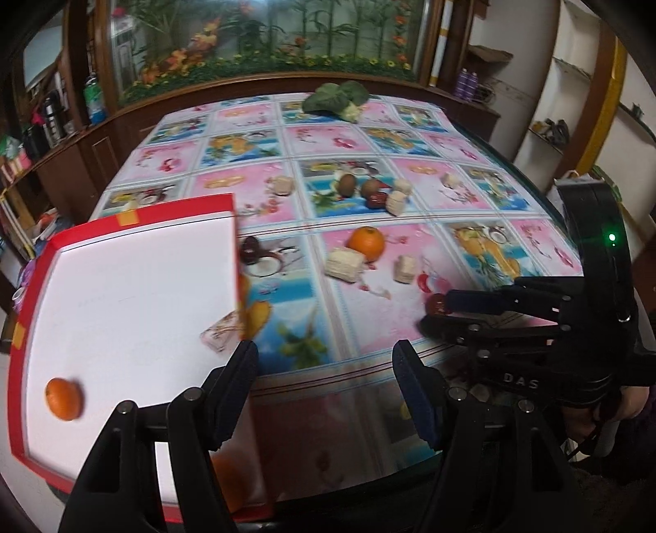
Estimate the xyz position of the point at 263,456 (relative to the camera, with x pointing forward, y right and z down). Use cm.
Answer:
(12.6, -3.9, 11.2)

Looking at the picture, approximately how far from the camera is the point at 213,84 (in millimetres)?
873

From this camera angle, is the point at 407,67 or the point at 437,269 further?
the point at 407,67

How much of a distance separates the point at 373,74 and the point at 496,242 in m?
1.373

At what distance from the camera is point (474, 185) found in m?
0.347

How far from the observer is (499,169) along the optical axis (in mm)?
419

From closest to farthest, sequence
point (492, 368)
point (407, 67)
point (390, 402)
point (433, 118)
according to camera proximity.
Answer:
point (492, 368), point (390, 402), point (433, 118), point (407, 67)

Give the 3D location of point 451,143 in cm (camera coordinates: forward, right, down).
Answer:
(46.2, 28.4, -30.3)

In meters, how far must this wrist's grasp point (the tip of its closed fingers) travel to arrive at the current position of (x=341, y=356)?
0.048

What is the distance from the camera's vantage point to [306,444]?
0.437 ft

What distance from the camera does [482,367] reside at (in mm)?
109

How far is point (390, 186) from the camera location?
0.308 metres

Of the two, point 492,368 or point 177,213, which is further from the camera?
point 177,213

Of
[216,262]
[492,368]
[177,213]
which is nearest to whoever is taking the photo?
[492,368]

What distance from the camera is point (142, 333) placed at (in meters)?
0.158

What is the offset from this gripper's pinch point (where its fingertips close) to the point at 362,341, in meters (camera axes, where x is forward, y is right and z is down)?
(0.050, 0.027, 0.012)

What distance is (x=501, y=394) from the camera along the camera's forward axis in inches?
5.96

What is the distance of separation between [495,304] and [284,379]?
16.5 centimetres

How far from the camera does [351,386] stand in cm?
15.9

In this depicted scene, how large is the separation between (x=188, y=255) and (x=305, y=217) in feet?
0.405

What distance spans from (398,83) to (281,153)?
1.263 m

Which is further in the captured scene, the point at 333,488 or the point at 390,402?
the point at 390,402

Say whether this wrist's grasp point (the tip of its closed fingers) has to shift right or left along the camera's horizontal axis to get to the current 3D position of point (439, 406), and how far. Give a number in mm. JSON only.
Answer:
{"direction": "right", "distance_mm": 37}

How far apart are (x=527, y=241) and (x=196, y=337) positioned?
414 millimetres

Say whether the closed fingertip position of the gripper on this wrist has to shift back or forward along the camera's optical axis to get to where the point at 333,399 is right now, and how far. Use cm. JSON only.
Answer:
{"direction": "forward", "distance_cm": 2.3}

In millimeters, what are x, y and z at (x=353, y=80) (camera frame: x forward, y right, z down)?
(1038, 147, -1049)

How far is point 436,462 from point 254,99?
71.3cm
